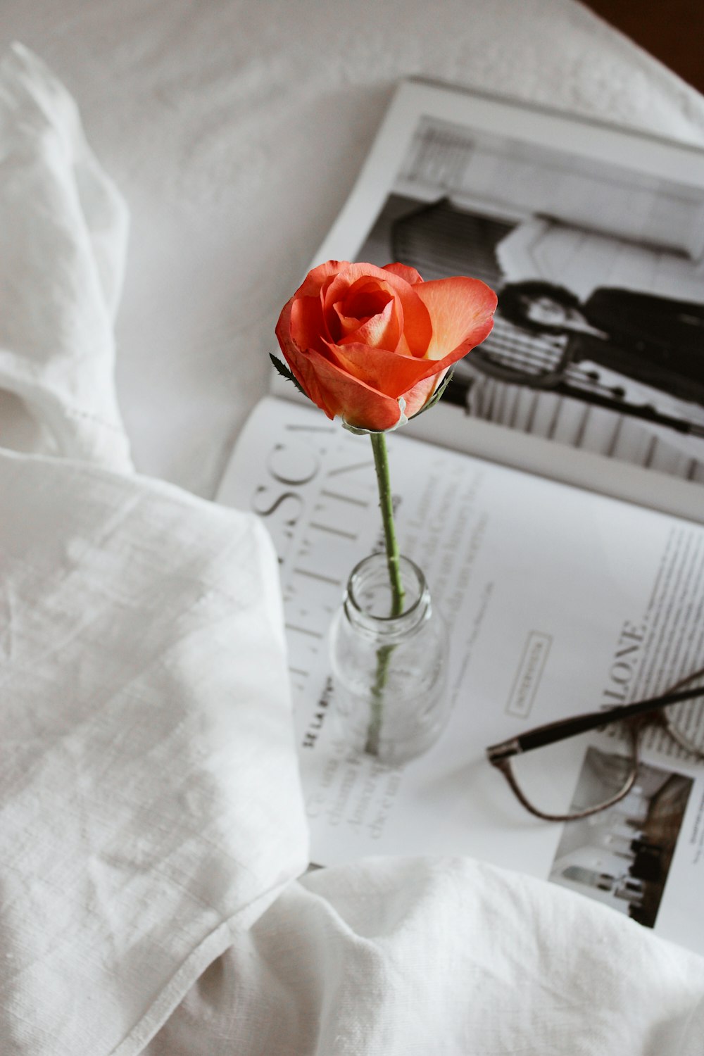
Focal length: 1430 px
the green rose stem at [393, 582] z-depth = 451 mm
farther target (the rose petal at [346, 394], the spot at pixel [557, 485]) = the spot at pixel [557, 485]
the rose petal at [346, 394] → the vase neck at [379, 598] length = 169 mm
